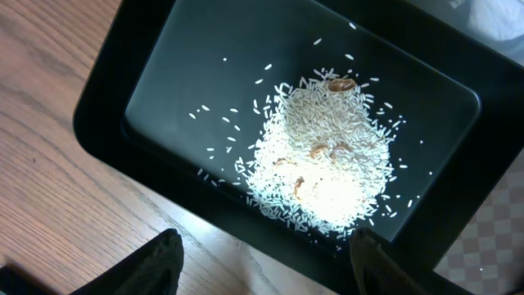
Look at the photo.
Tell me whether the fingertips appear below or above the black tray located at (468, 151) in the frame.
The fingertips appear below the black tray located at (468, 151) in the frame.
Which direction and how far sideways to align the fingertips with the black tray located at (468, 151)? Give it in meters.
Probably 0.155 meters right.
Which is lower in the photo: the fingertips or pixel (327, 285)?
Pixel (327, 285) is lower in the photo.
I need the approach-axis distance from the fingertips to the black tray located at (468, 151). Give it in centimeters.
Around 10.7 centimeters to go.
